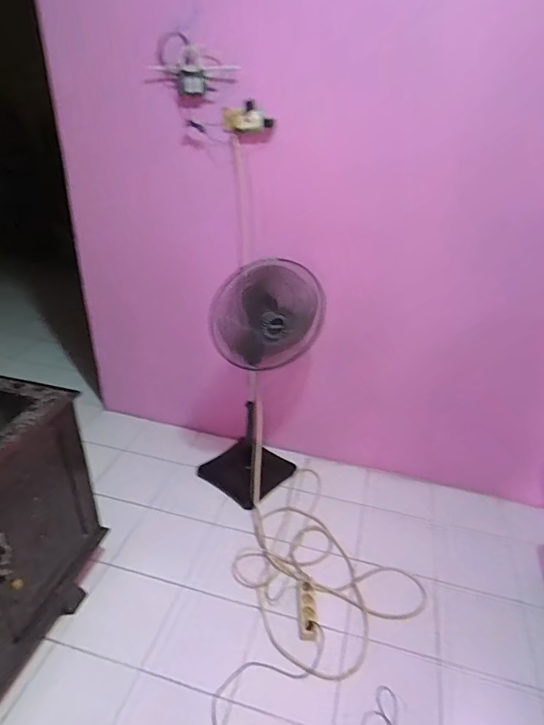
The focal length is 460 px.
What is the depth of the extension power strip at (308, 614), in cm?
154.7
